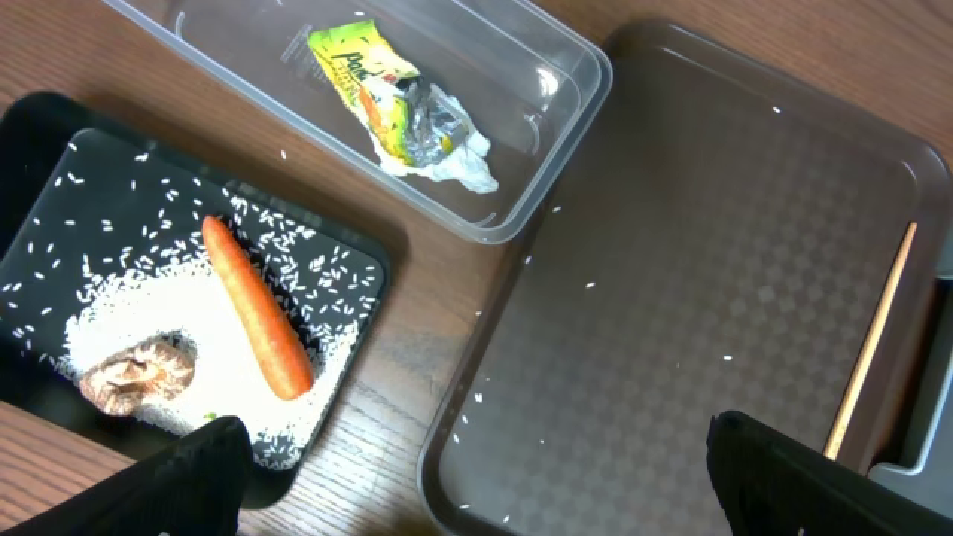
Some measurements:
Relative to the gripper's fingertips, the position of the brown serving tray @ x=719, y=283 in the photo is higher.
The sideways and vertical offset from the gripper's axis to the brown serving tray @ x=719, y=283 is 18.2 cm to the right and 9.8 cm down.
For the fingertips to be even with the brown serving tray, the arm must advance 25.2 cm.
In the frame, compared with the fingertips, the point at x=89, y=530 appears lower.
